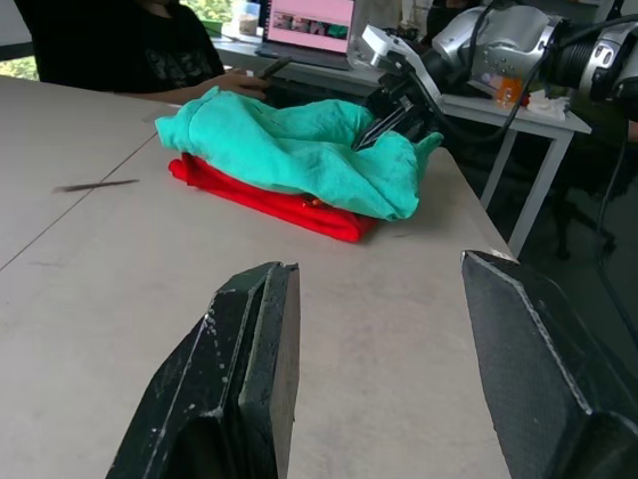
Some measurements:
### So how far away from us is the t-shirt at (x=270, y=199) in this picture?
about 39.1 centimeters

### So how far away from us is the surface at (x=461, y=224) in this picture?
about 43.3 centimeters

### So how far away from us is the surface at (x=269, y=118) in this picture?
about 43.1 centimeters

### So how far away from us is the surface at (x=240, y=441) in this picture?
about 5.9 centimeters

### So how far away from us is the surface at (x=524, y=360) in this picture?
about 6.8 centimeters

